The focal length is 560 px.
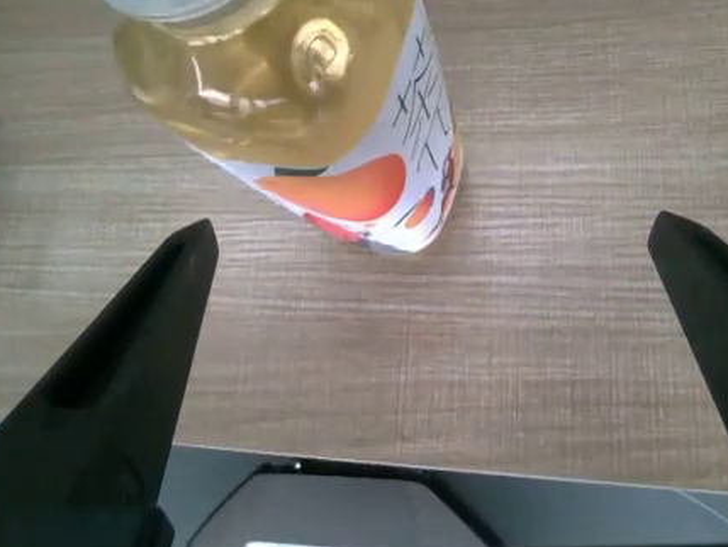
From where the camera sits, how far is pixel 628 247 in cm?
22.1

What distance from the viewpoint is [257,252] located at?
261 mm

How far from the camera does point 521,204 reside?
23.5cm

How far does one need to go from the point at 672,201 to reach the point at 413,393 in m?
0.132

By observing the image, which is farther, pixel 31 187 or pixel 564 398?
pixel 31 187

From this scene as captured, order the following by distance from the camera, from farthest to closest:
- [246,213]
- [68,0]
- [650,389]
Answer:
[68,0], [246,213], [650,389]

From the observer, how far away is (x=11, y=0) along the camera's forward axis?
1.129ft

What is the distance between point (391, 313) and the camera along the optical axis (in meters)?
0.239

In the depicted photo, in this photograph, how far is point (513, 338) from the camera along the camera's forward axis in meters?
0.225

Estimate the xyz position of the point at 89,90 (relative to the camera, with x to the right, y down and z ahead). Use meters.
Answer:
(-0.150, -0.100, 0.309)

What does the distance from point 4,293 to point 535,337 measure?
0.265 metres

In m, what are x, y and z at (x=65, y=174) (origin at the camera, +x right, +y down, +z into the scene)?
(-0.158, -0.053, 0.301)

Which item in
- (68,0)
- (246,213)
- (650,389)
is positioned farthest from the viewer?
(68,0)

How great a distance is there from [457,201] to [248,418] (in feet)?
0.431

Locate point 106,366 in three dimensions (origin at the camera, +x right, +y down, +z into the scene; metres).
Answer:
(-0.038, 0.013, 0.083)

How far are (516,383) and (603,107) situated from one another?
4.88 inches

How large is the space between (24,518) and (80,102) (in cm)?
29.9

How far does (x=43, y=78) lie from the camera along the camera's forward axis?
12.60 inches

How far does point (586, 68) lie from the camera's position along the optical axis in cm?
24.0

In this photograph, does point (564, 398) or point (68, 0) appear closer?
point (564, 398)

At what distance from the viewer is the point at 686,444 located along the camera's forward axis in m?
0.202

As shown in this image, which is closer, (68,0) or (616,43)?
(616,43)

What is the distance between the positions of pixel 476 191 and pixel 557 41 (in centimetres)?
7.9
